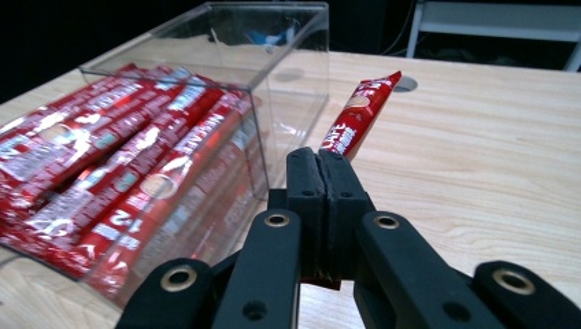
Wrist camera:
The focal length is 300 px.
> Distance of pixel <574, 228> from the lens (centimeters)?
21.9
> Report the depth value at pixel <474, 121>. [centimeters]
32.3
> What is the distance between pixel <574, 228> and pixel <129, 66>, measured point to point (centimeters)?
37.0
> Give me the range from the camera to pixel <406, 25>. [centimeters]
174.7
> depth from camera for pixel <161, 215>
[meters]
0.148
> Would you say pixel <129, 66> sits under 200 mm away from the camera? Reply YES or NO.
NO
